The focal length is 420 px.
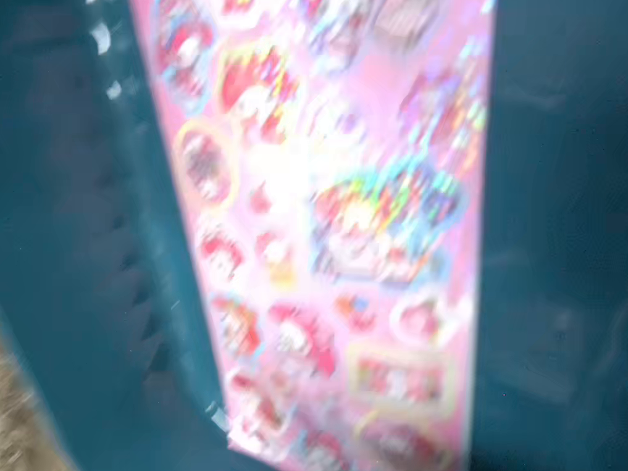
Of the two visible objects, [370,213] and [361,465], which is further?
[361,465]

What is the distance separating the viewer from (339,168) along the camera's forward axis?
120mm

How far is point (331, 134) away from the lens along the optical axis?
0.389 feet

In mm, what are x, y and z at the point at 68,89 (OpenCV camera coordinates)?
(-79, -45, 124)

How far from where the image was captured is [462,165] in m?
0.113

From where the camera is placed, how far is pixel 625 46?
99 mm

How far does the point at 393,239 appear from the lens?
122 millimetres

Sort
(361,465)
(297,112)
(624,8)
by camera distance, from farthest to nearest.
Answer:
(361,465), (297,112), (624,8)

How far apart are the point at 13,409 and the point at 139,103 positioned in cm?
20.4

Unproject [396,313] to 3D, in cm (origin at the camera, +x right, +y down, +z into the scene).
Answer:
(2.2, 2.1, 12.8)

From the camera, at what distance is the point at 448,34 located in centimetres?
10.5

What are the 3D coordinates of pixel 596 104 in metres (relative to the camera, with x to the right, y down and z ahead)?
(0.053, -0.023, 0.103)

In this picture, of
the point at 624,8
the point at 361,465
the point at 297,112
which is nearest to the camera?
the point at 624,8

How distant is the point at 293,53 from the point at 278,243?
0.050 m

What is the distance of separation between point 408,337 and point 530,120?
57mm

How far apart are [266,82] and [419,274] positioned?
64mm

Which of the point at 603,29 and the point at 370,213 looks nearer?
the point at 603,29

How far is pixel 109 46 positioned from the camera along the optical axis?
0.128 metres

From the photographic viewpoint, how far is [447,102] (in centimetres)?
10.9

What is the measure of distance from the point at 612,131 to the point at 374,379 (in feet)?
0.259

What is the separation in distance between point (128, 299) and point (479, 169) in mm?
118

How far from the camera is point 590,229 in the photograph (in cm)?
11.0

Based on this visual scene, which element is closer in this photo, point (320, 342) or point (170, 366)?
point (320, 342)
